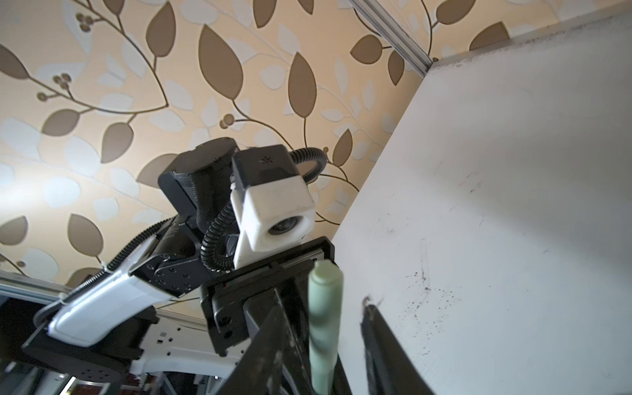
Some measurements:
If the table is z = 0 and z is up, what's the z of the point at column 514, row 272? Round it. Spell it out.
zero centimetres

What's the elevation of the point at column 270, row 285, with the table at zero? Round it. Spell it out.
twenty-nine centimetres

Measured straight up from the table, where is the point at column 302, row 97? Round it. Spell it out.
twenty-six centimetres

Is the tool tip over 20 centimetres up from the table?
yes

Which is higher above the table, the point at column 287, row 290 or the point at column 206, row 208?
the point at column 206, row 208

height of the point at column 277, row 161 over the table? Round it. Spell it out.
thirty-two centimetres

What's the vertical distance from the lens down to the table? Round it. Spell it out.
thirty-four centimetres

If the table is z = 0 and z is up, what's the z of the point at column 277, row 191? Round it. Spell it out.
thirty-two centimetres

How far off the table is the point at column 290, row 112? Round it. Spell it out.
twenty-seven centimetres

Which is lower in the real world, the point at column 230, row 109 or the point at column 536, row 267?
the point at column 536, row 267

